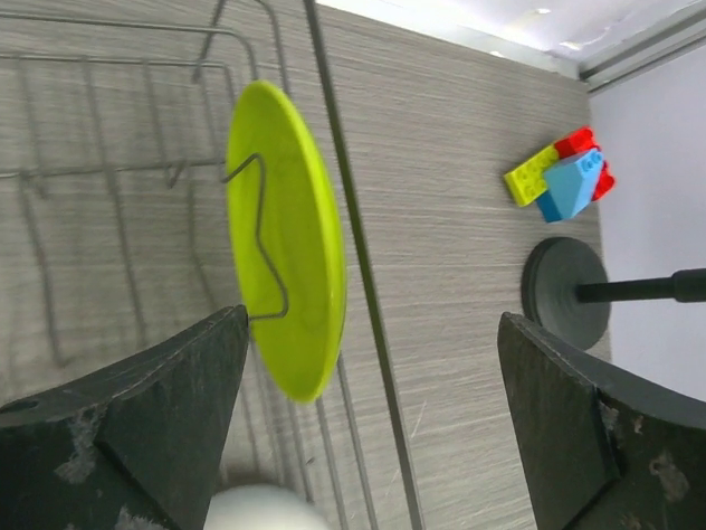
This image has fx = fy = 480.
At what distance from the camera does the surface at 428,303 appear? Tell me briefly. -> I'd say 38 cm.
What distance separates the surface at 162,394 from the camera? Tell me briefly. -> 9 cm from the camera.
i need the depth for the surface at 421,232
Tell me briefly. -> The surface at 421,232 sits about 38 cm away.
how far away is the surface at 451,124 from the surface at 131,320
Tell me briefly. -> I get 29 cm.
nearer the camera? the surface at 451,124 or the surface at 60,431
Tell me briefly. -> The surface at 60,431, by the look of it.
